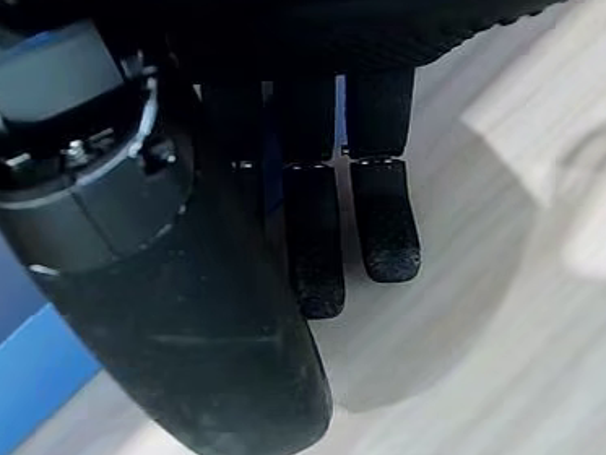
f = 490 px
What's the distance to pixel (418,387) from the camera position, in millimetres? 135mm
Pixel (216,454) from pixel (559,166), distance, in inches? 4.8in
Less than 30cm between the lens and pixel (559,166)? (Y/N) Y
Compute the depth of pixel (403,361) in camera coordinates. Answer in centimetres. 14.1cm
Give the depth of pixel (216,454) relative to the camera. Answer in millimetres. 89mm
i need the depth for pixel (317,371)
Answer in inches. 3.6in
